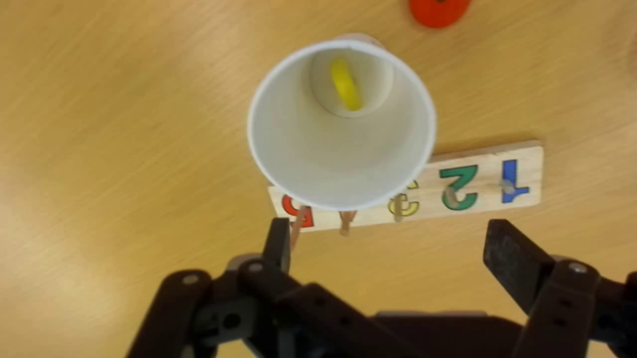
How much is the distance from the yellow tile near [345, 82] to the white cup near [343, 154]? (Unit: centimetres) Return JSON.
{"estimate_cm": 5.3}
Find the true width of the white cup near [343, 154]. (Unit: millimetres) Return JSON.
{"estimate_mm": 85}
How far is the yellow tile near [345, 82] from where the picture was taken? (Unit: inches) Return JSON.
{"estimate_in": 9.6}
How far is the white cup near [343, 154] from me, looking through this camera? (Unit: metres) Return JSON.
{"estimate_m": 0.229}
